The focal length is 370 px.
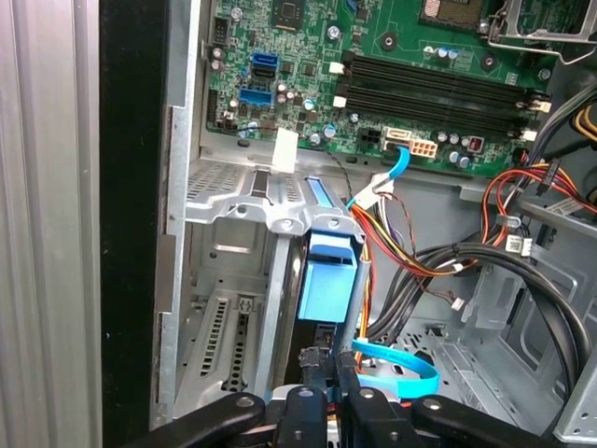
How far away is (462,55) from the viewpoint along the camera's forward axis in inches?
10.25

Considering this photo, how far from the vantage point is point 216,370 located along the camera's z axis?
0.23 m

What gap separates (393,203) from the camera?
30.7 cm

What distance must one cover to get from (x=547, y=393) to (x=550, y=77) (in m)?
0.22

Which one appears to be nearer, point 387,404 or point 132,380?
point 387,404

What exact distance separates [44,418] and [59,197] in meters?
0.20

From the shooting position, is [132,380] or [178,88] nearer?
[178,88]

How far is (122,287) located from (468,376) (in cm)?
27.3

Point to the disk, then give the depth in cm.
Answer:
(328, 280), 15.5 cm

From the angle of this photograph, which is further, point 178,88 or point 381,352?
point 381,352

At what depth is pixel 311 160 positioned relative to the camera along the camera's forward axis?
0.29 metres

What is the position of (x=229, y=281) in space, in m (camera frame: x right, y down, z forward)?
(-0.059, 0.046, 0.320)

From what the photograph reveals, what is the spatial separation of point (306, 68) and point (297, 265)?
15.8cm

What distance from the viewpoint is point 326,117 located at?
0.27 m

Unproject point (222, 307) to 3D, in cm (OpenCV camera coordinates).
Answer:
(-6.1, 6.4, 29.8)

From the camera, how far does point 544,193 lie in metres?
0.28

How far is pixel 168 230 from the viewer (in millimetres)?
133

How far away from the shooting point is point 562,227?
242 mm

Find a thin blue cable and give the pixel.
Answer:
[401,382]
